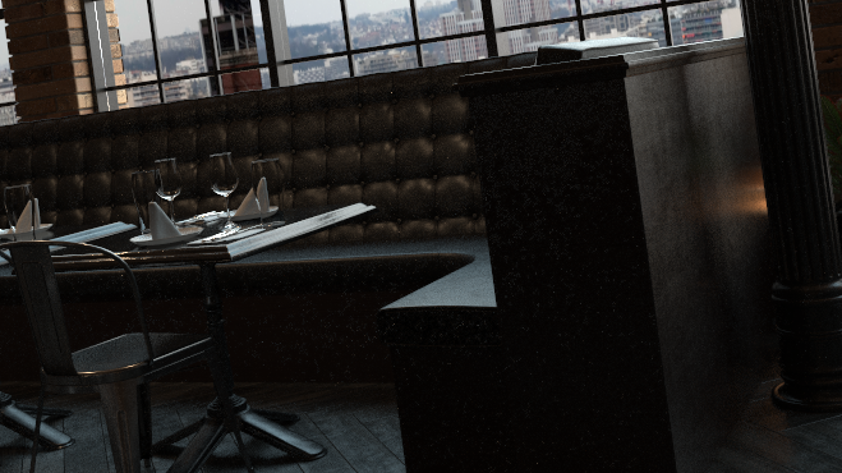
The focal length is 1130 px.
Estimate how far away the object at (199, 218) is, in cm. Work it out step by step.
Edge pixels: (178, 221), (225, 218)
True size ≈ 17.0 cm
Size in the image = sqrt((225 - 178)^2 + (221 - 218)^2) = 47 px
Depth = focal length * true size / size in the image = 1130 * 17.0 / 47 = 408.7 cm
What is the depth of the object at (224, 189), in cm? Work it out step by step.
Edge pixels: (220, 152), (230, 230)
True size ≈ 25.9 cm
Size in the image = sqrt((230 - 220)^2 + (230 - 152)^2) = 79 px
Depth = focal length * true size / size in the image = 1130 * 25.9 / 79 = 370.5 cm
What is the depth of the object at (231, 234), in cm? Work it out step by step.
Edge pixels: (186, 245), (263, 226)
True size ≈ 24.5 cm
Size in the image = sqrt((263 - 186)^2 + (245 - 226)^2) = 79 px
Depth = focal length * true size / size in the image = 1130 * 24.5 / 79 = 350.4 cm
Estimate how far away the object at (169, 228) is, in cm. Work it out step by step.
Edge pixels: (147, 205), (202, 232)
True size ≈ 19.4 cm
Size in the image = sqrt((202 - 147)^2 + (232 - 205)^2) = 61 px
Depth = focal length * true size / size in the image = 1130 * 19.4 / 61 = 359.4 cm
